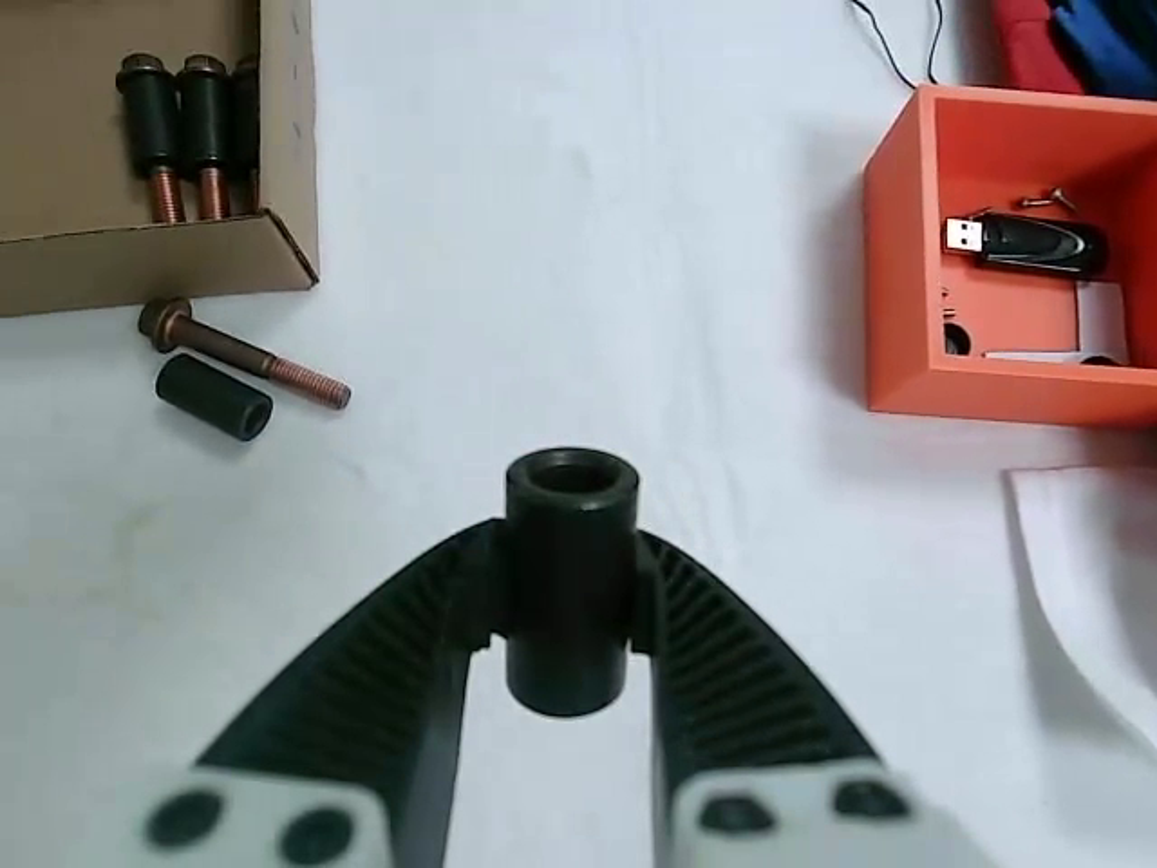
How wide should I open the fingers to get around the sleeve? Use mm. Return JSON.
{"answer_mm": 21}
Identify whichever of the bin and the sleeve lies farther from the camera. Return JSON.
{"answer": "bin"}
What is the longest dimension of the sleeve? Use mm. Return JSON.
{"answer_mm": 46}
